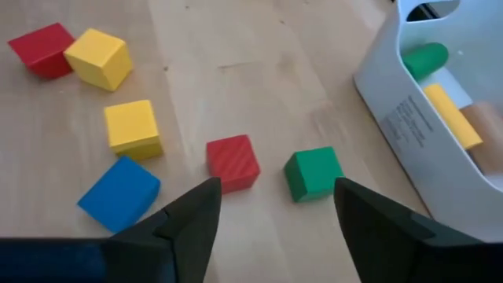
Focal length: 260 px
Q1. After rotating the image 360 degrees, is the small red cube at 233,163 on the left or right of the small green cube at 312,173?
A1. left

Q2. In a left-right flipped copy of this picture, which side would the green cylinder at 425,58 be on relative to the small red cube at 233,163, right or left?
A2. left

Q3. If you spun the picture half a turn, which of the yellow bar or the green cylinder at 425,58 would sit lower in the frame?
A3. the green cylinder

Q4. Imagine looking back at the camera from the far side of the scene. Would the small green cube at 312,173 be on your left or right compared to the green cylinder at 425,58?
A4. right

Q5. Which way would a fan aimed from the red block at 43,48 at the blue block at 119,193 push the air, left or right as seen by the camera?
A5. right

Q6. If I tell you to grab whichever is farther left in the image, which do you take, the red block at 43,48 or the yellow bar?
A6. the red block

